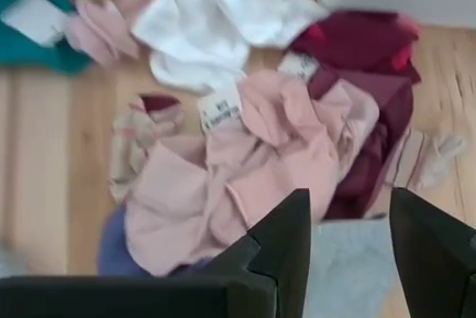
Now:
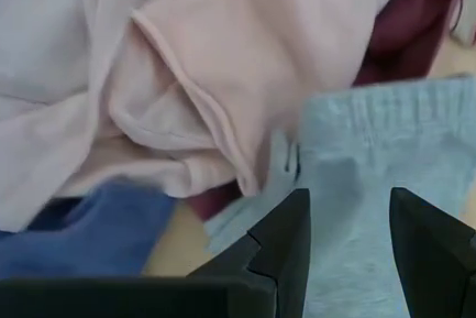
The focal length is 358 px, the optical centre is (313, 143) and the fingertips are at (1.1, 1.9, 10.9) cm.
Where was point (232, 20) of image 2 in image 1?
[267, 188]
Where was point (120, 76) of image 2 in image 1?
[217, 211]
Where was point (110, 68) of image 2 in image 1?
[214, 208]
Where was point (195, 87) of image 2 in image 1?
[249, 220]
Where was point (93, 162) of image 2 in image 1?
[199, 248]
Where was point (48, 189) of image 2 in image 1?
[178, 257]
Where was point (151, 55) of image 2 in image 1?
[231, 203]
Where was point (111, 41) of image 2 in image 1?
[216, 197]
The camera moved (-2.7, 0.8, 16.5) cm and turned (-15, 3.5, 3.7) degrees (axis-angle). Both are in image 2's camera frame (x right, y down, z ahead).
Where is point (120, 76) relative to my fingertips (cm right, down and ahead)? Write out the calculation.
In image 1: (217, 211)
Lens distortion: small
Corrected for the turn = (217, 211) rotated by (15, -3.5, -3.7) degrees = (197, 124)
Disparity in x = 197 - 120 = 77 px
Pixels from centre = 197 - 313 = -116 px
Depth = (focal length × move right - pixels from centre × move ahead) / disparity = (358 × (-2.7) - (-116) × 16.5) / 77 = (-966.6 - (-1914)) / 77 = 947.4 / 77 = 12.3 cm
Right of the camera = (x - centre x) × depth / focal length = (120 - 313) × 12.3 / 358 = -6.6 cm
Down from the camera = (y - centre y) × depth / focal length = (76 - 143) × 12.3 / 358 = -2.3 cm
From the fingertips = (right, down, depth) - fingertips = (-6.6, -2.3, 12.3) - (1.1, 1.9, 10.9) = (-7.7, -4.2, 1.4) cm
Would the fingertips close on that exact spot? no
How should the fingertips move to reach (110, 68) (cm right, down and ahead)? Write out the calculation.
In image 1: (214, 208)
Lens distortion: small
Corrected for the turn = (214, 208) rotated by (15, -3.5, -3.7) degrees = (193, 121)
Disparity in x = 193 - 110 = 83 px
Pixels from centre = 193 - 313 = -120 px
Depth = (focal length × move right - pixels from centre × move ahead) / disparity = (358 × (-2.7) - (-120) × 16.5) / 83 = (-966.6 - (-1980)) / 83 = 1013.4 / 83 = 12.2 cm
Right of the camera = (x - centre x) × depth / focal length = (110 - 313) × 12.2 / 358 = -6.9 cm
Down from the camera = (y - centre y) × depth / focal length = (68 - 143) × 12.2 / 358 = -2.6 cm
From the fingertips = (right, down, depth) - fingertips = (-6.9, -2.6, 12.2) - (1.1, 1.9, 10.9) = (-8.0, -4.5, 1.3) cm
Would the fingertips close on that exact spot? no
